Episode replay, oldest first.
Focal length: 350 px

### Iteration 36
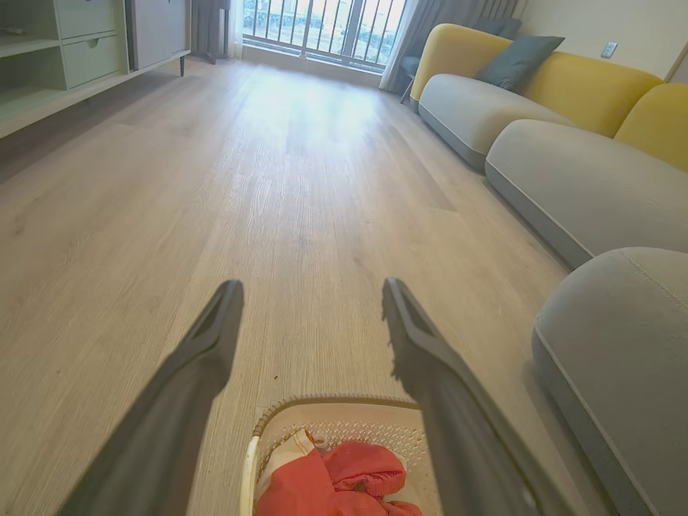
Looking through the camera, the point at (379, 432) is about 20.6 inches away.
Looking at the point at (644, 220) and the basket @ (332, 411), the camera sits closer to the basket @ (332, 411).

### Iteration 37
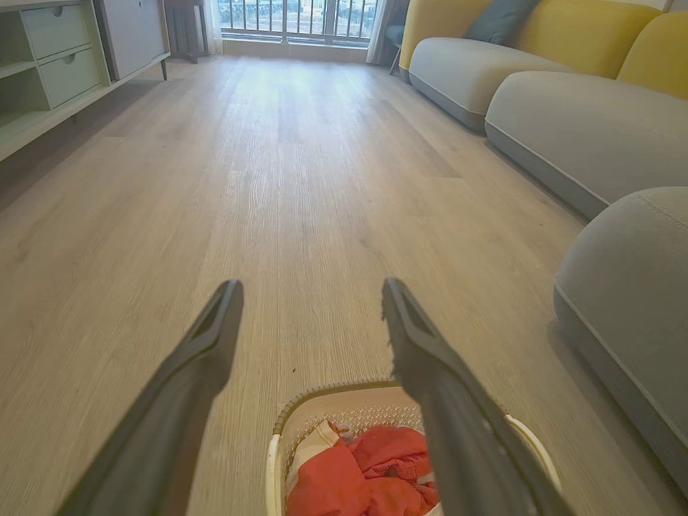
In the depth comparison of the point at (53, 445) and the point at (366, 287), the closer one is the point at (53, 445).
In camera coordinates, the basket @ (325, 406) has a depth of 18.4 inches.

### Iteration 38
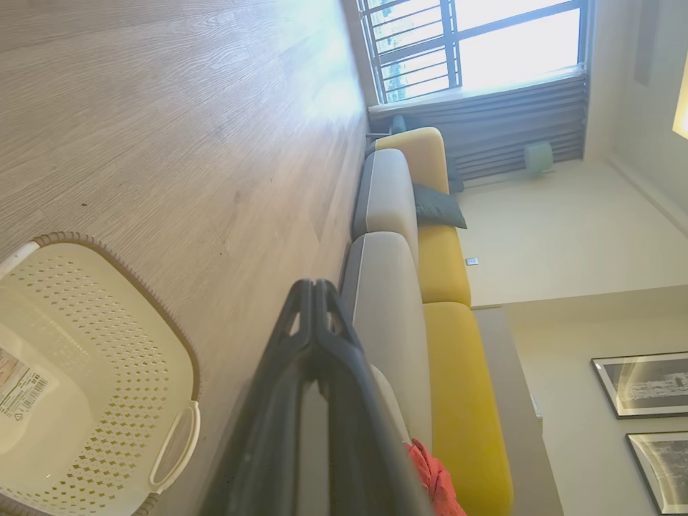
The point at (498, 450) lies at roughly 64.8 inches from the camera.
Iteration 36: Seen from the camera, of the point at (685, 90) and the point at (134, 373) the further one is the point at (685, 90).
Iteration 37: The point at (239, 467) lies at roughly 20.0 inches from the camera.
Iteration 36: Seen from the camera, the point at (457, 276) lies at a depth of 42.6 inches.
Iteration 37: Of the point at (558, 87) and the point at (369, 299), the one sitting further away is the point at (558, 87).
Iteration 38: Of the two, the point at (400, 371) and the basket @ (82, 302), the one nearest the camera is the basket @ (82, 302).
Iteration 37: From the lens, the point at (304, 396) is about 17.7 inches away.
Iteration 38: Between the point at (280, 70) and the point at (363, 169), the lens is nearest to the point at (280, 70).
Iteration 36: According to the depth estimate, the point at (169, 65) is 97.5 inches from the camera.
